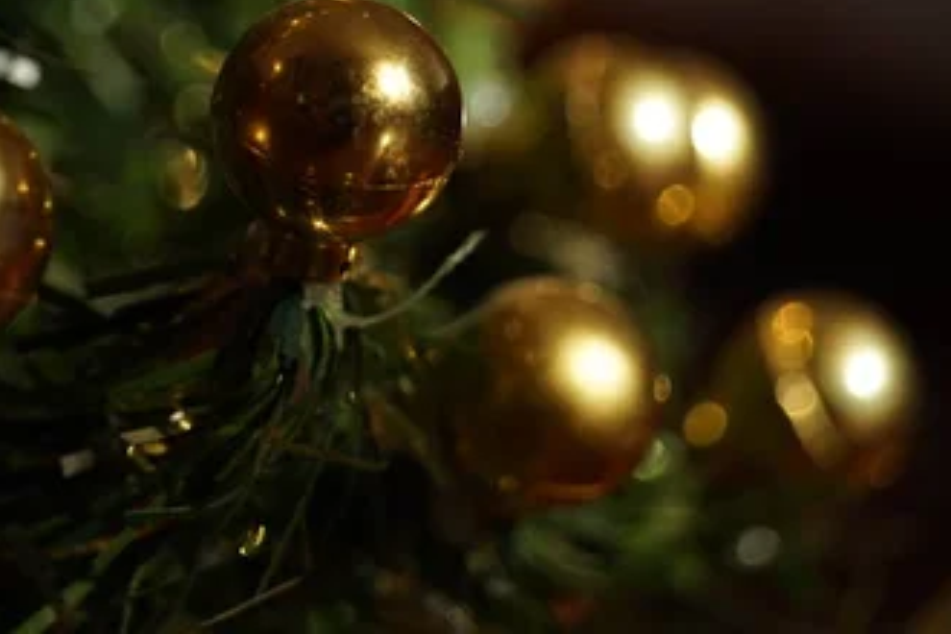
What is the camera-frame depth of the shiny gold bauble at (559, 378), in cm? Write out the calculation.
Edges: (546, 276), (546, 506)
Physical size across the view ≈ 2.5 cm
Size in the image = 506 - 276 = 230 px
Focal length ≈ 4480 px
Distance from the camera = focal length × physical size / size in the image = 4480 × 2.5 / 230 = 48.7 cm
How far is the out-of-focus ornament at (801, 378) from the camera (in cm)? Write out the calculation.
Edges: (685, 415), (916, 415)
Physical size across the view ≈ 2.8 cm
Size in the image = 916 - 685 = 231 px
Distance from the camera = focal length × physical size / size in the image = 4480 × 2.8 / 231 = 54.3 cm
